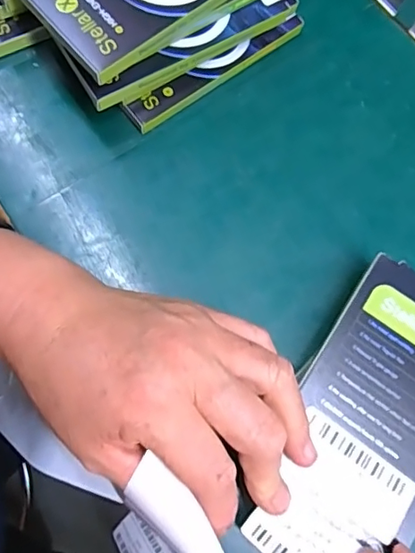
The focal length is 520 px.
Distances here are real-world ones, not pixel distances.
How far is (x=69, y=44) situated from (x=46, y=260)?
113 mm

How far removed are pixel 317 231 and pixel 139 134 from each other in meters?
0.12

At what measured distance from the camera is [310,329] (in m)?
0.30

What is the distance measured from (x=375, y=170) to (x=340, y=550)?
0.21 meters

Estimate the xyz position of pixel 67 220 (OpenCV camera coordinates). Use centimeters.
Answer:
(-8.2, -3.4, 29.3)

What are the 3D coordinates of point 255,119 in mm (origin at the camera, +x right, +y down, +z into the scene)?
(31, -103, 324)

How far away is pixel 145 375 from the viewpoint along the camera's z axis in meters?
0.21

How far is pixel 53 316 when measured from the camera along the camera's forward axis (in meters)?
0.23

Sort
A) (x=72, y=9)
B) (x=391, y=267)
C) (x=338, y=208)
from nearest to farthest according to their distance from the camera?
(x=72, y=9) → (x=391, y=267) → (x=338, y=208)

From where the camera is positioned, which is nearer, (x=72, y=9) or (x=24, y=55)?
(x=72, y=9)

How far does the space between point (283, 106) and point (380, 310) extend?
0.14 m

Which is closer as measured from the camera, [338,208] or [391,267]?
[391,267]

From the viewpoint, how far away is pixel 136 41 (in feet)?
0.84

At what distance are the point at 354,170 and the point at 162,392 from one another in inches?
7.68

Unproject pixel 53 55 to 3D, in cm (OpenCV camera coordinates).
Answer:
(-10.2, -14.7, 31.8)

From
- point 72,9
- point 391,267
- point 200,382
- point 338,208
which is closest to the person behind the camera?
point 200,382

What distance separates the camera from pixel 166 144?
311mm

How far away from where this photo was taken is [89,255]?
0.29 meters

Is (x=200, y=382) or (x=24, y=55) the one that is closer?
(x=200, y=382)

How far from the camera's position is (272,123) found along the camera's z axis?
0.33 m

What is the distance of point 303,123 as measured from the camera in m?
0.33

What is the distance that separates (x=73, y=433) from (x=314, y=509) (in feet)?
0.38

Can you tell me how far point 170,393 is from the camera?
0.682ft
